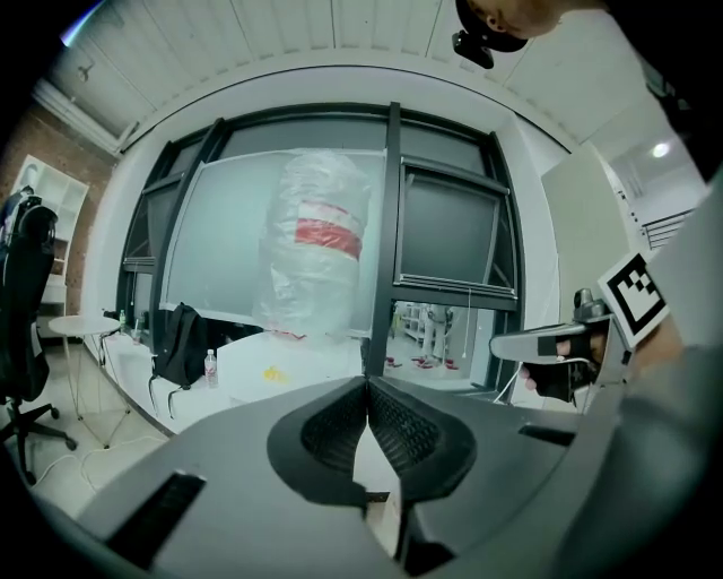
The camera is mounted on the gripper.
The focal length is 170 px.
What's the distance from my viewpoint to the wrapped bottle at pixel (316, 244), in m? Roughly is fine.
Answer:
0.32
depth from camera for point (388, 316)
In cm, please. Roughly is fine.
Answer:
83
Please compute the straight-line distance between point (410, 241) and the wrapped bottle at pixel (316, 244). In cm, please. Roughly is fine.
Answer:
85
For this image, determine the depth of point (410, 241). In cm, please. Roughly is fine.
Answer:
105
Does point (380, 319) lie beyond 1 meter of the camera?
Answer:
No
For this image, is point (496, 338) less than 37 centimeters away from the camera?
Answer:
Yes
